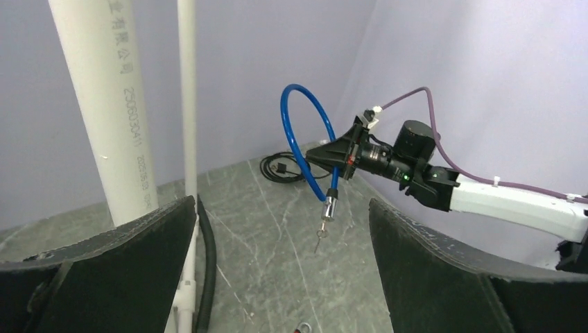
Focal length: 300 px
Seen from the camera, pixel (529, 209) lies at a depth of 18.2 inches.
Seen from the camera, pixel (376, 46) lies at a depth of 38.2 inches.
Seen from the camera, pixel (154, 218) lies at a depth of 4.3 inches.
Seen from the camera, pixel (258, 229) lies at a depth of 32.3 inches.
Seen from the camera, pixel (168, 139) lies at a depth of 31.2 inches.
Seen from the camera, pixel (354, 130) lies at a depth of 23.6 inches.
